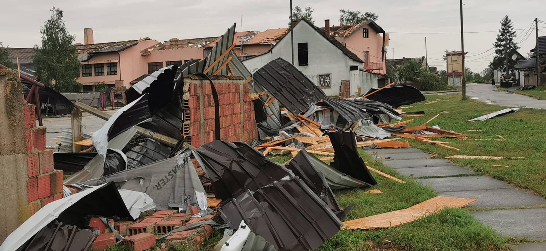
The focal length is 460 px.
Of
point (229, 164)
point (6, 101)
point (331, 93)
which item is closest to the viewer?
point (6, 101)

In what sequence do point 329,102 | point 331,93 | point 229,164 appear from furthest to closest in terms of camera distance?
point 331,93 → point 329,102 → point 229,164

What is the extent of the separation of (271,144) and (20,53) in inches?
2214

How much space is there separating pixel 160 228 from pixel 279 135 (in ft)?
24.0

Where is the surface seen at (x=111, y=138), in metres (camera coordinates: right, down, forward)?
(-2.39, 0.20, 6.81)

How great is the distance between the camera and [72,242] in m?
3.91

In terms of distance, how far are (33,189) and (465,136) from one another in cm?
1031

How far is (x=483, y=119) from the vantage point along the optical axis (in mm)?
15156

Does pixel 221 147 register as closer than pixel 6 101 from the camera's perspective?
No

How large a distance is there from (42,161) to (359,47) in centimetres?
4459

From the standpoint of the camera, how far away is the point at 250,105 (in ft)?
36.6

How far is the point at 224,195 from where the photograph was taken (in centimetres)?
536

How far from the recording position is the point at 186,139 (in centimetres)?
760

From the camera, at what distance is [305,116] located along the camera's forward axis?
1353 centimetres

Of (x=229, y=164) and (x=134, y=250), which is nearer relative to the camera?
(x=134, y=250)

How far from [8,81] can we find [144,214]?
197 centimetres

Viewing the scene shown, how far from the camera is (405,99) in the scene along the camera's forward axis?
677 inches

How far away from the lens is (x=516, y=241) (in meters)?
4.04

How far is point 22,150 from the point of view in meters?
4.10

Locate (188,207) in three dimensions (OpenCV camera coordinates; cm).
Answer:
(-97, 95, 527)

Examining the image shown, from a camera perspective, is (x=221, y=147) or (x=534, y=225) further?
(x=221, y=147)

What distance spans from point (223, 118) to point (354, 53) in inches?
1507

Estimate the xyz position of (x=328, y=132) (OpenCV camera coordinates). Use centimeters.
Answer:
(82, 10, 676)
